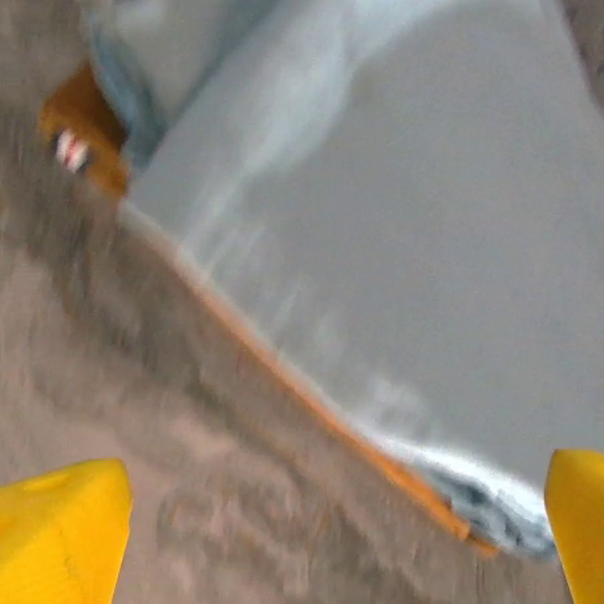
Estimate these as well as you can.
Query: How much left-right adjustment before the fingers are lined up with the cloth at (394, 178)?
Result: right 2.6 centimetres
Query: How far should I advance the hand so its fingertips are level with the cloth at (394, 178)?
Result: 15.4 centimetres
